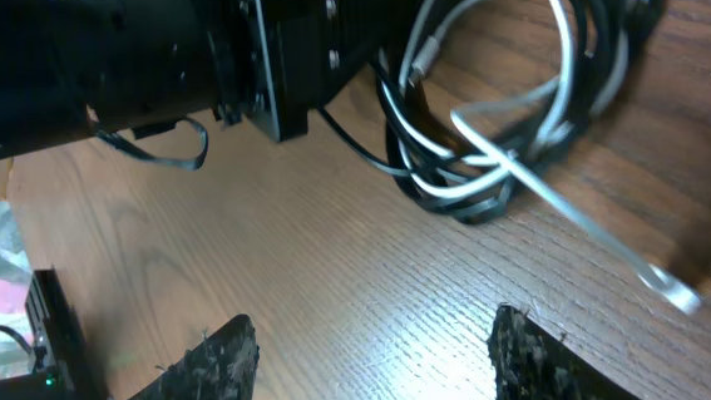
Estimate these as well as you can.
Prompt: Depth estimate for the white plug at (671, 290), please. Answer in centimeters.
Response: approx. 13.7 centimeters

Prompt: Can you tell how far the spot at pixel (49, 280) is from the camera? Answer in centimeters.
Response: approx. 55.8 centimeters

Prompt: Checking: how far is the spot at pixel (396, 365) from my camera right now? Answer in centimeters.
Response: approx. 20.4 centimeters

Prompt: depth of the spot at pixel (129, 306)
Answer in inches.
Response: approx. 16.0 inches

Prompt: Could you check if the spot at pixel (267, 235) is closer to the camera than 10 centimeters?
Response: no

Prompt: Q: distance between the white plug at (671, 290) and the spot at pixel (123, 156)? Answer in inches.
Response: approx. 19.2 inches

